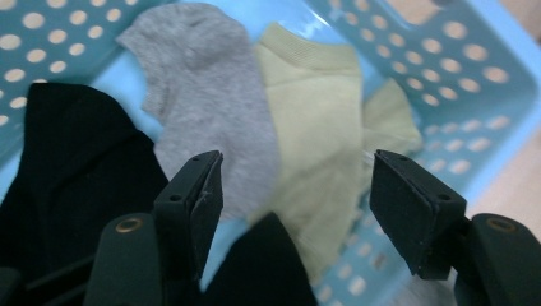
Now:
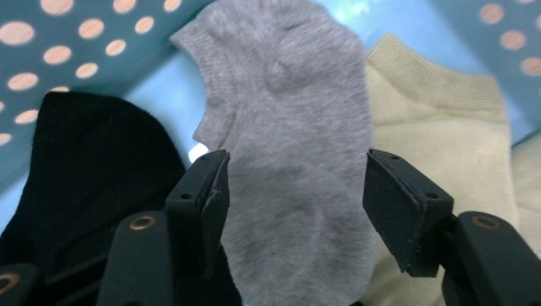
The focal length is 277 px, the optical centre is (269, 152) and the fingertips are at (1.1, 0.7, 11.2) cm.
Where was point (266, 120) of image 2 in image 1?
[188, 89]
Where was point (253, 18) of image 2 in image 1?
[171, 20]
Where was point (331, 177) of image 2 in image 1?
[238, 123]
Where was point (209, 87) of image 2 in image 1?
[146, 70]
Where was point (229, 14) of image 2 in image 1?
[153, 19]
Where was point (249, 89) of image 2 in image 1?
[175, 70]
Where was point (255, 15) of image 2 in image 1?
[173, 19]
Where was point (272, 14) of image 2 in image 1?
[186, 17]
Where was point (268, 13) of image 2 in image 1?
[183, 16]
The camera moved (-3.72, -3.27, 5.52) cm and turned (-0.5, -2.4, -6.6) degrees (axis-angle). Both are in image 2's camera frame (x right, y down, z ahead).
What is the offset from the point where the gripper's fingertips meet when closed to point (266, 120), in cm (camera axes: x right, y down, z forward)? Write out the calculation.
In image 1: (188, 89)
Lens distortion: small
Corrected for the turn = (188, 89) rotated by (0.5, 2.4, 6.6) degrees = (208, 79)
Parallax in x = 208 - 266 = -58 px
Pixels from centre = 208 - 269 = -61 px
Depth = (focal length * move right - pixels from centre * move ahead) / parallax = (277 * (-3.72) - (-61) * 5.52) / (-58) = (-1030.44 - (-336.72)) / (-58) = -693.72 / (-58) = 12.0 cm
Right of the camera = (x - centre x) * depth / focal length = (266 - 269) * 12.0 / 277 = -0.1 cm
Down from the camera = (y - centre y) * depth / focal length = (120 - 152) * 12.0 / 277 = -1.4 cm
Offset = (right, down, depth) - fingertips = (-0.1, -1.4, 12.0) - (1.1, 0.7, 11.2) = (-1.2, -2.1, 0.8) cm
Is that point where the fingertips would close? maybe
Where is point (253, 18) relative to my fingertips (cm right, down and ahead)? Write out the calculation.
In image 1: (171, 20)
Lens distortion: small
Corrected for the turn = (171, 20) rotated by (0.5, 2.4, 6.6) degrees = (199, 9)
Parallax in x = 199 - 253 = -54 px
Pixels from centre = 199 - 269 = -70 px
Depth = (focal length * move right - pixels from centre * move ahead) / parallax = (277 * (-3.72) - (-70) * 5.52) / (-54) = (-1030.44 - (-386.4)) / (-54) = -644.04 / (-54) = 11.9 cm
Right of the camera = (x - centre x) * depth / focal length = (253 - 269) * 11.9 / 277 = -0.7 cm
Down from the camera = (y - centre y) * depth / focal length = (18 - 152) * 11.9 / 277 = -5.8 cm
Offset = (right, down, depth) - fingertips = (-0.7, -5.8, 11.9) - (1.1, 0.7, 11.2) = (-1.8, -6.5, 0.7) cm
Is that point where the fingertips would close? no
